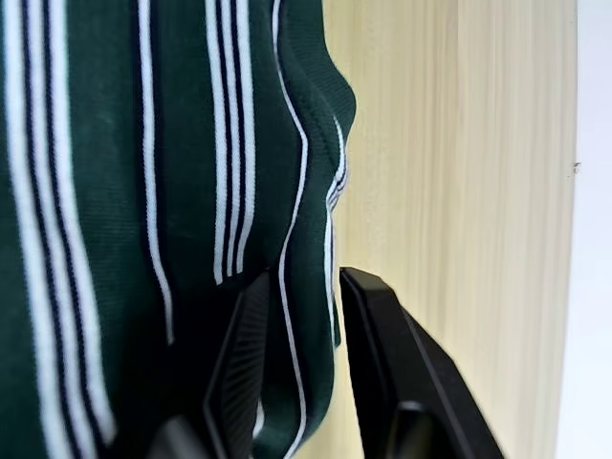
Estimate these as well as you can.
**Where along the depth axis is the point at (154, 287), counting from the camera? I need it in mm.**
75 millimetres or so.

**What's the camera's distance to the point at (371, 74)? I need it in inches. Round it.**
It's about 5 inches away.

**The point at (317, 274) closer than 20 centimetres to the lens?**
Yes.

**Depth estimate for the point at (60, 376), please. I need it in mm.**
Estimated at 60 millimetres.

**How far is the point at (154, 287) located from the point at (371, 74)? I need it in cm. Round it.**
It comes to 13 centimetres.

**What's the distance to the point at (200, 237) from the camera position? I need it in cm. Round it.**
It's roughly 8 centimetres from the lens.

